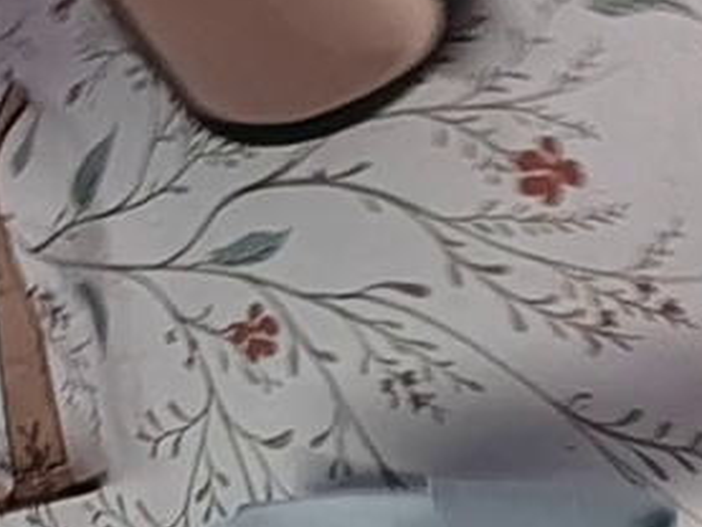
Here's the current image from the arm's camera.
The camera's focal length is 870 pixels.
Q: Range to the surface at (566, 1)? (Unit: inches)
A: 6.6
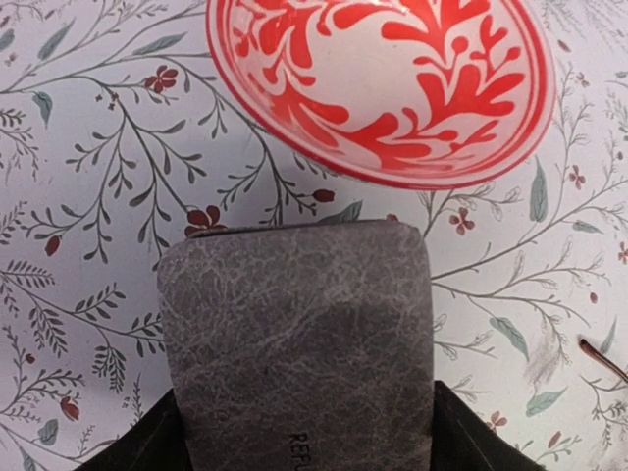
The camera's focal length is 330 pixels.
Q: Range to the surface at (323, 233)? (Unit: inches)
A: 2.8
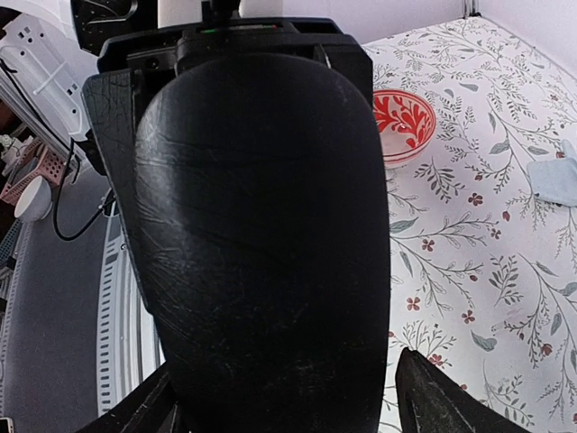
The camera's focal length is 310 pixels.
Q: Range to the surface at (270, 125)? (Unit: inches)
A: 2.4
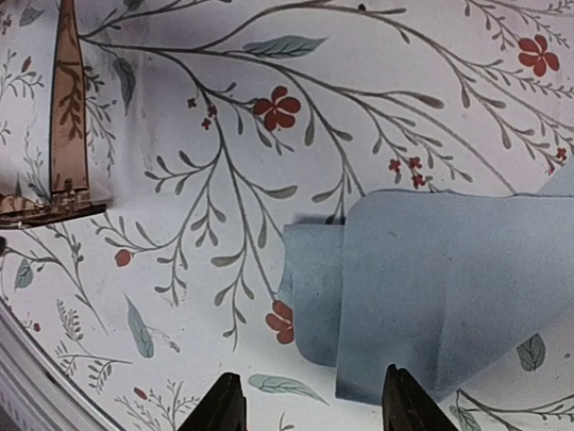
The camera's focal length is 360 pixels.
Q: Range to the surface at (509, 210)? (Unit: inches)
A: 3.7
